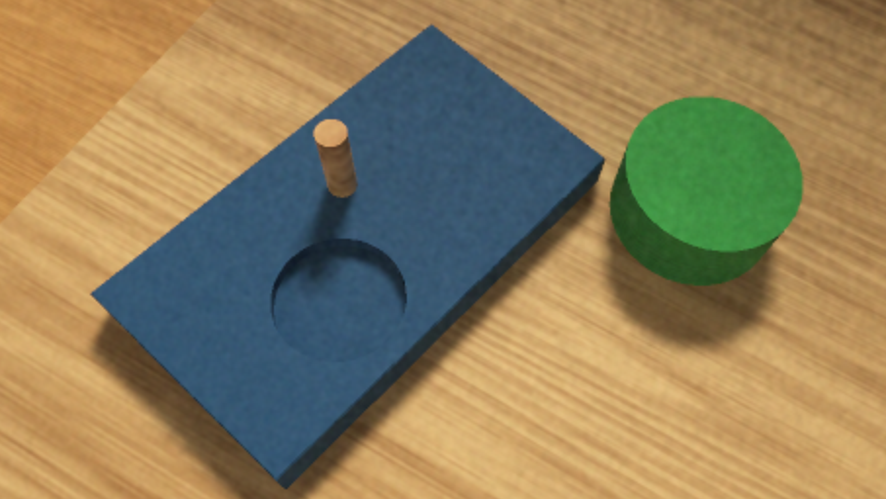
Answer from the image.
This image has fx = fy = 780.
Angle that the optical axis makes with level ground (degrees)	64 deg
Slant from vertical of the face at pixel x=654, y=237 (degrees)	1 deg
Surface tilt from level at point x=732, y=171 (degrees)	0 deg
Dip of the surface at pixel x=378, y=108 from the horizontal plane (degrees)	0 deg
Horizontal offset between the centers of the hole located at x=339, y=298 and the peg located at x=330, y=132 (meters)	0.04 meters
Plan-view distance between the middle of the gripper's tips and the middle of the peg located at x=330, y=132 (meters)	0.13 meters
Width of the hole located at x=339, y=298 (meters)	0.04 meters
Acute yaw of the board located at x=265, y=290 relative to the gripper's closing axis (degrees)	49 deg
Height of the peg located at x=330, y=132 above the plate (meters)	0.03 meters
